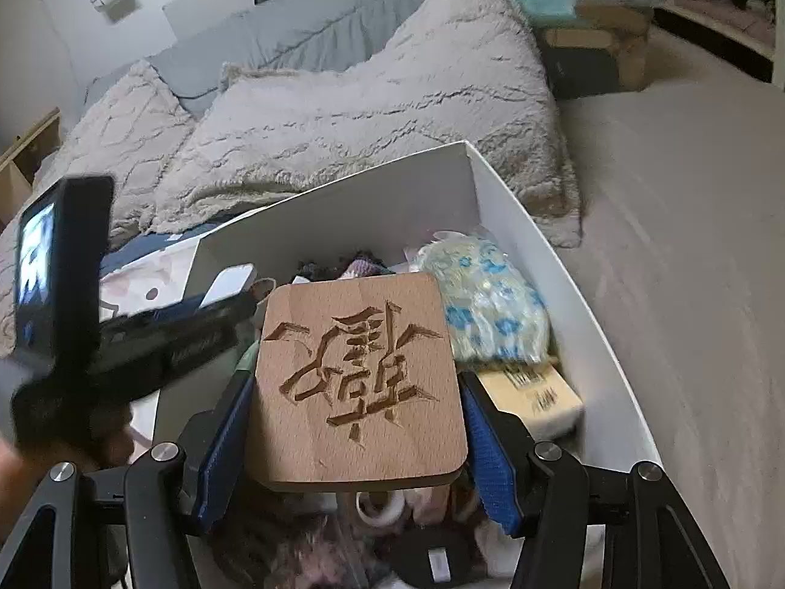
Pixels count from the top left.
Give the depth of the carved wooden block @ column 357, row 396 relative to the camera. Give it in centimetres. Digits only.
10.4

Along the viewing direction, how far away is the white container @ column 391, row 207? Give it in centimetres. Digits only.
33.3

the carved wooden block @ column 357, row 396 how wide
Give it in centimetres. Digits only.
6.0

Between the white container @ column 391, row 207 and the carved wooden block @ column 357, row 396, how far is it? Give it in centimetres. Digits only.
25.1

